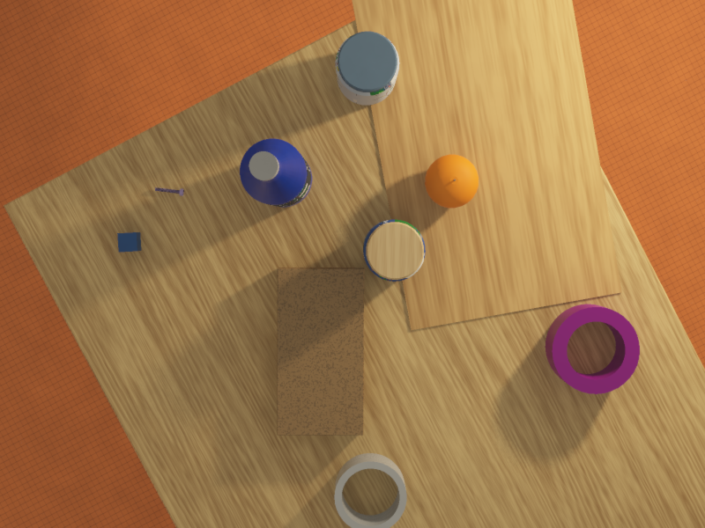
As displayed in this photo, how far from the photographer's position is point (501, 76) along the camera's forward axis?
1334mm

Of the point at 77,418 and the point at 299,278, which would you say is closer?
the point at 299,278

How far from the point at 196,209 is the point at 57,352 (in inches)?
34.19

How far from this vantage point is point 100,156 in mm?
1342

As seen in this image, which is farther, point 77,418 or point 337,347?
point 77,418

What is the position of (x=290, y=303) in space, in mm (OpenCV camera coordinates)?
(-81, 51, 1315)

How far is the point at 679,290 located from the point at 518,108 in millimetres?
896

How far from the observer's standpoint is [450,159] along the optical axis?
1285 millimetres

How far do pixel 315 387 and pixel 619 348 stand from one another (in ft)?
1.33

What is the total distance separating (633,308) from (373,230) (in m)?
0.38

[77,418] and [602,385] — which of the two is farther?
[77,418]

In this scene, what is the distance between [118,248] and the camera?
1322mm

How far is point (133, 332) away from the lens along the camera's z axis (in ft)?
4.43

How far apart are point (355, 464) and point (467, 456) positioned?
0.16 m

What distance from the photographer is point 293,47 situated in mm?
2046

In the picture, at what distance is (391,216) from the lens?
1.34 m

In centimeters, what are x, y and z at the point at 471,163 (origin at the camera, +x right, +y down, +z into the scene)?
(15.3, -13.0, 129.7)

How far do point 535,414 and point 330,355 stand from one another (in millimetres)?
291

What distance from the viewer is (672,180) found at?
205.5cm

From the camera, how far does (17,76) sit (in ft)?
6.72

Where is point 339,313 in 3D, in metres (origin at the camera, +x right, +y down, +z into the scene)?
(-0.017, 0.065, 1.315)
